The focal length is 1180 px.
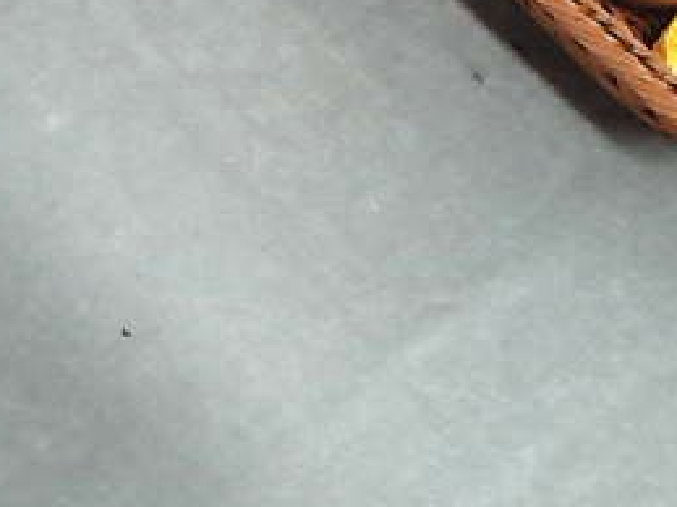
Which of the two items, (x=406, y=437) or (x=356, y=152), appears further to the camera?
(x=356, y=152)

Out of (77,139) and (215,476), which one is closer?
(215,476)

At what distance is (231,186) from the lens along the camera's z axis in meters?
0.506

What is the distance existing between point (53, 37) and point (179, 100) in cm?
6.7

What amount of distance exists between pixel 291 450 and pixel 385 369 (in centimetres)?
5.0

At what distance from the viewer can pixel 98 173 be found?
0.507 meters

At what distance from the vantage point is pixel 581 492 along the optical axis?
44.8 centimetres

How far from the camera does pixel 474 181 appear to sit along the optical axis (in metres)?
0.510

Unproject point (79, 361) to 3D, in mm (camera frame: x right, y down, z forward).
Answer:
(-103, 43, 466)

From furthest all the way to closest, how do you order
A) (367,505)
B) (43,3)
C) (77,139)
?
(43,3), (77,139), (367,505)

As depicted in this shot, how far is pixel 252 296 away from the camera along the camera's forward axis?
0.483 meters

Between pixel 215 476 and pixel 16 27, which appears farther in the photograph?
pixel 16 27

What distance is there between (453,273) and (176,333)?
0.380 ft

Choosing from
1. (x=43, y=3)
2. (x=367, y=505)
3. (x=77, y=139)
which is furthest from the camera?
(x=43, y=3)

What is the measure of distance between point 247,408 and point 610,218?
0.173 metres

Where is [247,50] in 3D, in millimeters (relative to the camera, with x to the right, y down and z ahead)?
(-41, -90, 538)

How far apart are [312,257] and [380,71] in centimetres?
9.7

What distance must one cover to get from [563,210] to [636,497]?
126 millimetres

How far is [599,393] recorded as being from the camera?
468mm

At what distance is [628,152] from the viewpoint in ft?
1.706

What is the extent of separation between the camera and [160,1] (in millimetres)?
551

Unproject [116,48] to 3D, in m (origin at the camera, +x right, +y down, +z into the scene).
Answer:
(-0.100, -0.091, 0.538)

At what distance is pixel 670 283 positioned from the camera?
492mm
